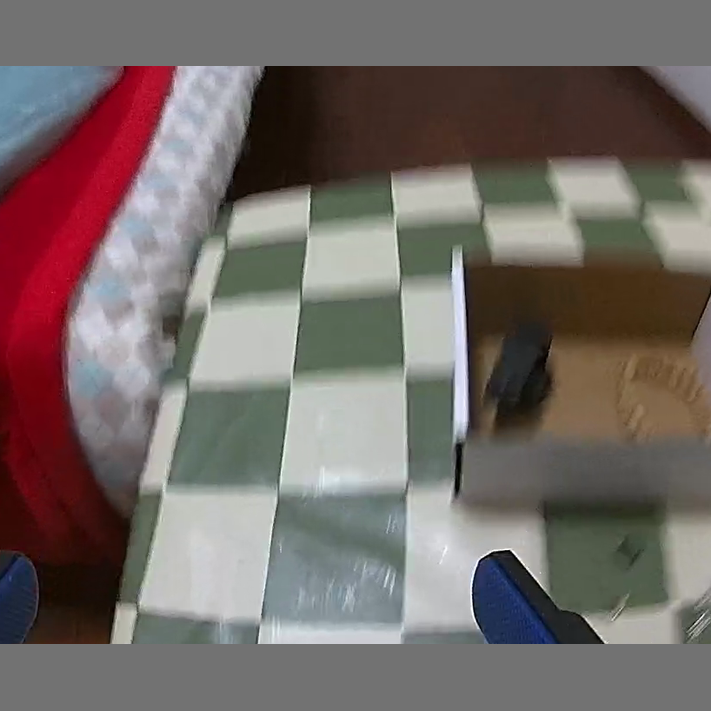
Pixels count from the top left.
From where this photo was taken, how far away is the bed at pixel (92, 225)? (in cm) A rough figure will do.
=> 46 centimeters.
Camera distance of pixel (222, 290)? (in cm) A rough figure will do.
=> 42 centimeters.
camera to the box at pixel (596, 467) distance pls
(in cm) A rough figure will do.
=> 24 centimeters.
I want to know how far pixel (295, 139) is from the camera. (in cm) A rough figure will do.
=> 147 centimeters.
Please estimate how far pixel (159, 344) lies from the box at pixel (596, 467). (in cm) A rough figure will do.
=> 34 centimeters.
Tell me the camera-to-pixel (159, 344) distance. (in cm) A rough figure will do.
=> 41 centimeters.
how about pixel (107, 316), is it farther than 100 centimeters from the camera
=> No.
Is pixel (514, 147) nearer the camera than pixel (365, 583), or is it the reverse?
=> Pixel (365, 583).
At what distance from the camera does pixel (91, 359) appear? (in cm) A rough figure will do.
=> 38 centimeters.
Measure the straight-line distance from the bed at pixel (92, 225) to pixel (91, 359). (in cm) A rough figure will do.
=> 16 centimeters.
